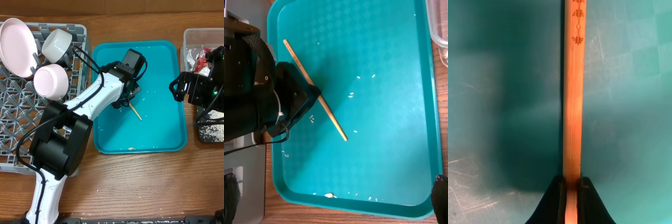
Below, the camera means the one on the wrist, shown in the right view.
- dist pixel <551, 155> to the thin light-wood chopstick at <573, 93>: 1.2 inches.
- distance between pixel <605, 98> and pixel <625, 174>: 1.6 inches.
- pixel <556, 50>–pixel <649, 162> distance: 2.8 inches.
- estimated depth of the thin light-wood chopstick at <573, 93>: 3.3 inches.
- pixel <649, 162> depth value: 4.0 inches.
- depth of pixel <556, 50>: 3.2 inches.
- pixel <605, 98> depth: 3.5 inches.
